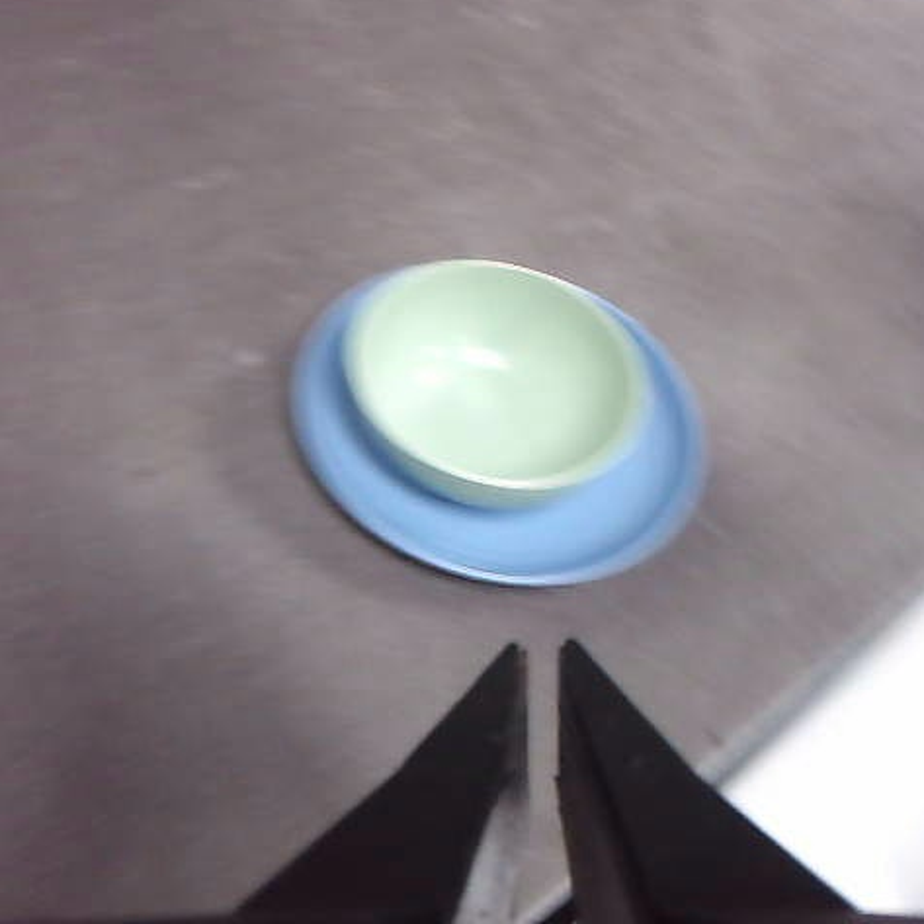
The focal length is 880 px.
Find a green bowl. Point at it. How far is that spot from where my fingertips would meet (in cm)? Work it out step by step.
Where the fingertips would meet: pixel (551, 669), depth ≈ 12.3 cm
Green bowl: pixel (497, 381), depth ≈ 46.5 cm
Forward = object depth − fingertip depth = 46.5 − 12.3 = 34.2 cm
Right of the fingertips ≈ -2.6 cm
Down from the fingertips ≈ -6.9 cm
Total distance = √(forward² + right² + down²) = √(34.2² + (-2.6)² + (-6.9)²) = 35.0 cm
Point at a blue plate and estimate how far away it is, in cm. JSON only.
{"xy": [600, 528], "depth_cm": 42.9}
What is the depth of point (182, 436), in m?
0.418
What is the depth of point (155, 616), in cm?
36.5
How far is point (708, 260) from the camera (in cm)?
57.7
